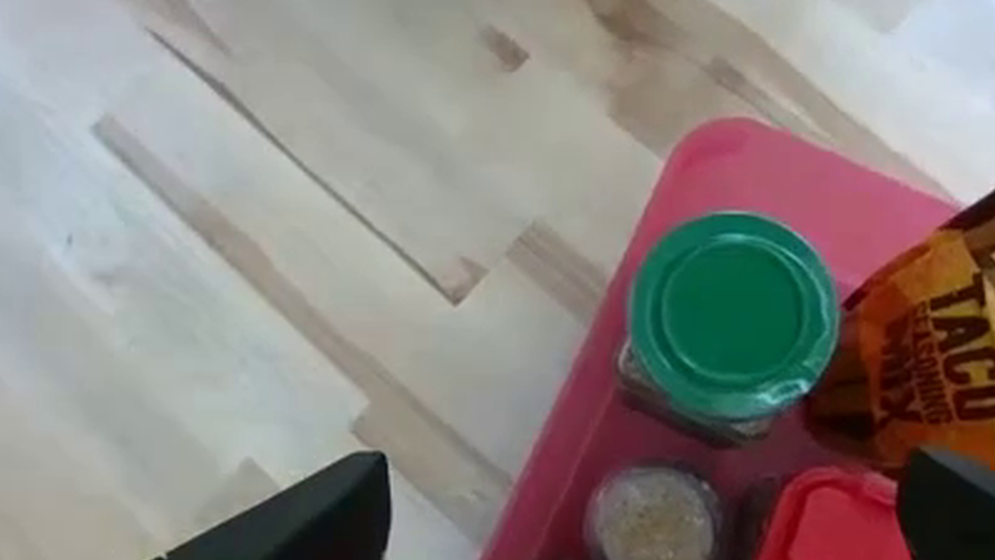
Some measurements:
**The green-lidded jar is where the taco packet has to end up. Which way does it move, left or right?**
left

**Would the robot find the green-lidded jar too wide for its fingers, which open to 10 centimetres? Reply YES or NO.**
NO

